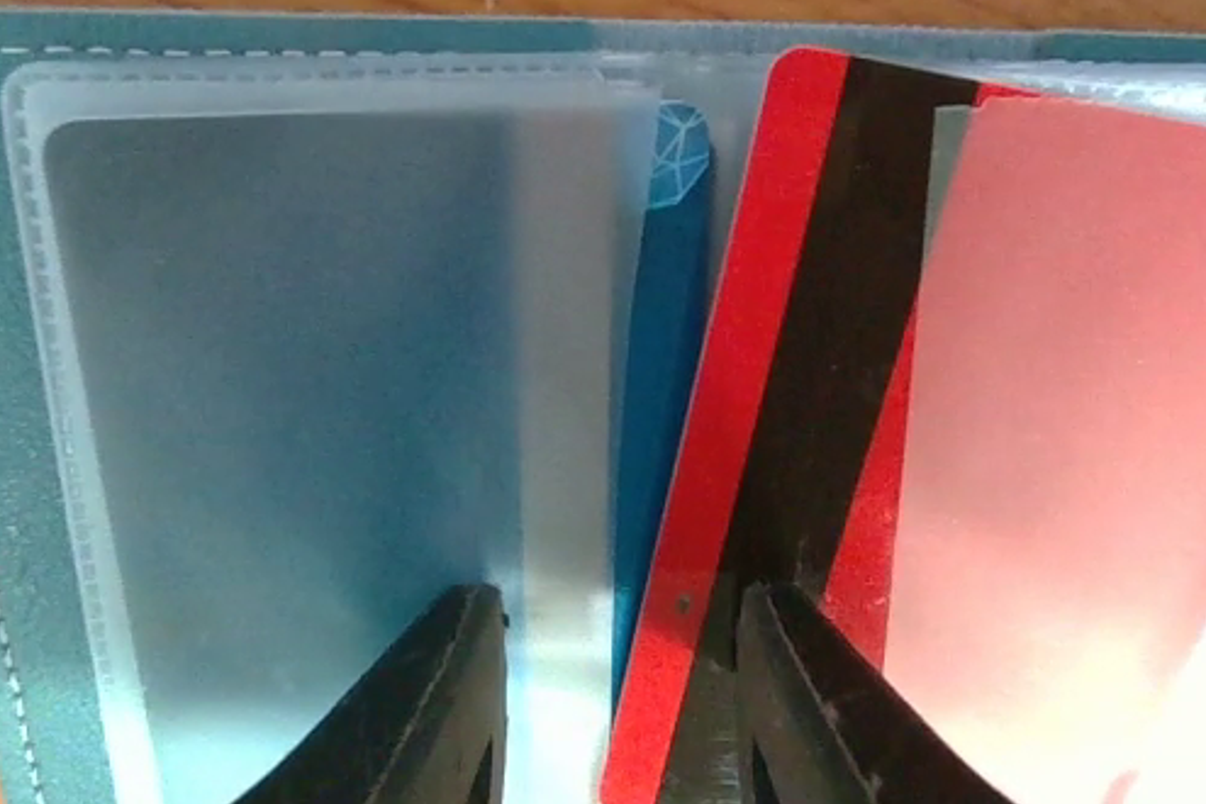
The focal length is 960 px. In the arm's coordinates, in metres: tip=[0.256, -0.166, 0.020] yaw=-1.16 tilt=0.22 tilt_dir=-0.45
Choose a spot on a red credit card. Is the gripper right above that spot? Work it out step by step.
Red credit card: pixel (788, 464)
Where the gripper would land: (616, 639)
Gap right in the image ≈ 0.016 m
Gap up in the image ≈ 0.019 m
Image right, in the arm's axes = (cos(yaw), sin(yaw)) = (cos(-1.16), sin(-1.16)) = (0.399, -0.917)
Image up, in the arm's axes = (-sin(yaw), cos(yaw)) = (0.917, 0.399)
Move = gap right * image right + gap up * image up = 0.016 * (0.399, -0.917) + 0.019 * (0.917, 0.399) = (0.024, -0.007) m
Target = tip + move = (0.256, -0.166) + (0.024, -0.007) = (0.280, -0.173) m
Length of the move = sqrt(0.024^2 + (-0.007)^2) = 0.025 m
Lined up (within 0.02 m)? 0.025 >= 0.02, so no
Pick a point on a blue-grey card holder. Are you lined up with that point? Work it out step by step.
Blue-grey card holder: pixel (252, 281)
Where the gripper would land: (616, 639)
Gap right in the image ≈ -0.032 m
Gap up in the image ≈ 0.038 m
Image right, in the arm's axes = (cos(yaw), sin(yaw)) = (cos(-1.16), sin(-1.16)) = (0.399, -0.917)
Image up, in the arm's axes = (-sin(yaw), cos(yaw)) = (0.917, 0.399)
Move = gap right * image right + gap up * image up = -0.032 * (0.399, -0.917) + 0.038 * (0.917, 0.399) = (0.022, 0.045) m
Target = tip + move = (0.256, -0.166) + (0.022, 0.045) = (0.278, -0.121) m
Length of the move = sqrt(0.022^2 + 0.045^2) = 0.050 m
Lined up (within 0.02 m)? 0.050 >= 0.02, so no
